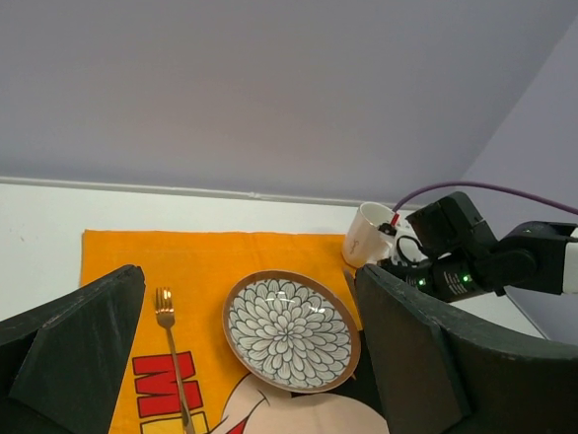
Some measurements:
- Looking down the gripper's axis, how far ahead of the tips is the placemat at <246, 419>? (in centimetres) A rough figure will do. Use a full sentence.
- The forward distance from the fingertips along the gripper's axis to the placemat at <246, 419> is 3 centimetres.
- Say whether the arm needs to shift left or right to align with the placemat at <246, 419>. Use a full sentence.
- In this image, the placemat at <246, 419> sits on the gripper's left.
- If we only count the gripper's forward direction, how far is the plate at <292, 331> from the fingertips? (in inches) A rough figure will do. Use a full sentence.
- The forward distance from the fingertips along the gripper's axis to the plate at <292, 331> is 6 inches.
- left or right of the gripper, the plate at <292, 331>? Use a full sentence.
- To line up with the plate at <292, 331>, the gripper must shift right.
